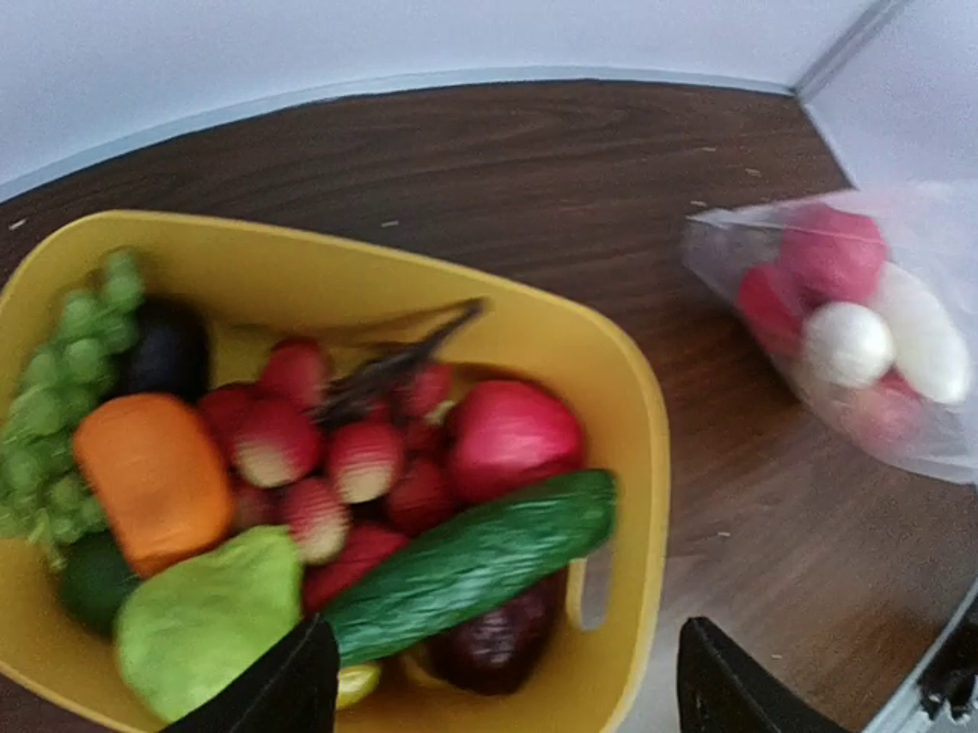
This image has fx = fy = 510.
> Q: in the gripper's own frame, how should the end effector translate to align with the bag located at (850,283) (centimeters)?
21.0 cm right / 3.4 cm up
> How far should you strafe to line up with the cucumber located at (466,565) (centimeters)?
1.6 cm left
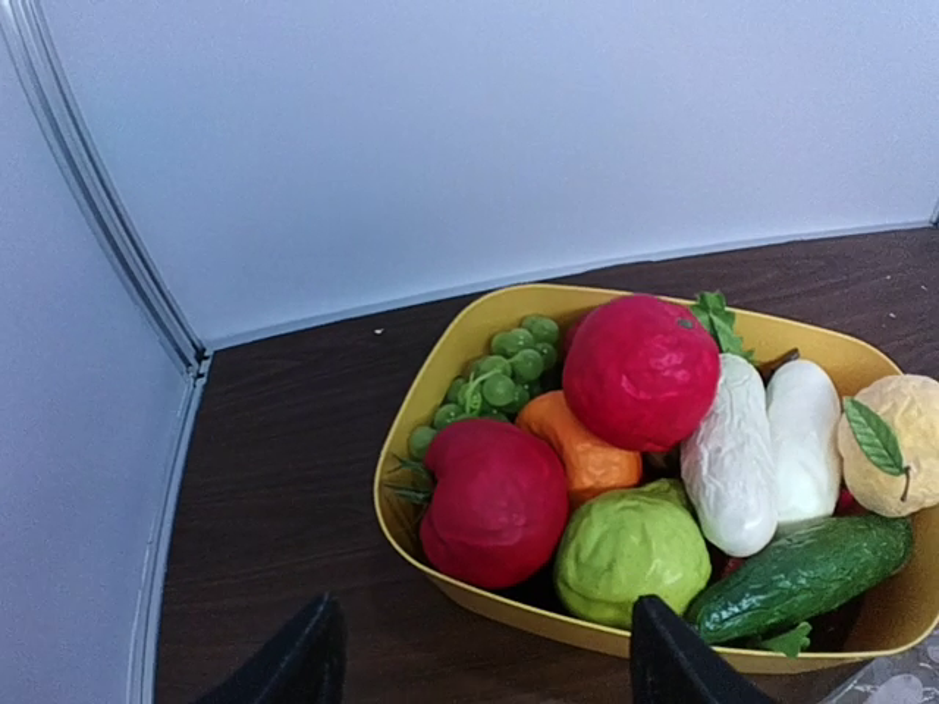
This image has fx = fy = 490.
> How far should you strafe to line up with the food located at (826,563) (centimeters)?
15.1 cm right
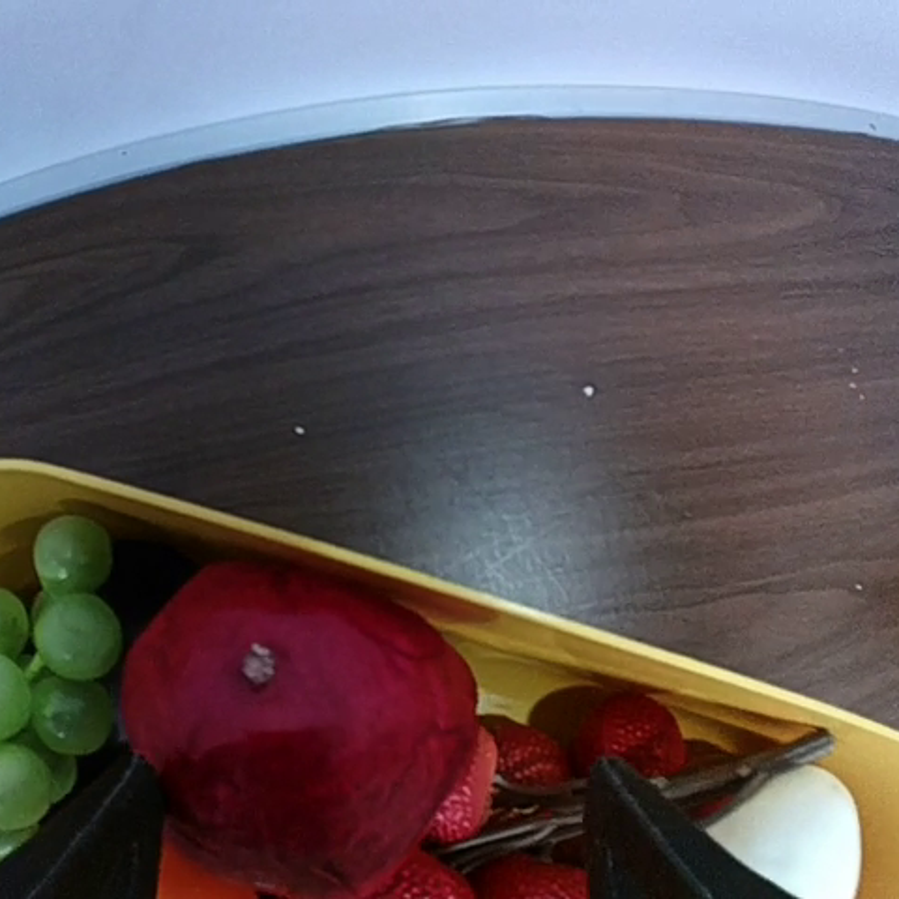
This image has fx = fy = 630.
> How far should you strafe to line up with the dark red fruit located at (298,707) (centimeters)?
1.2 cm left
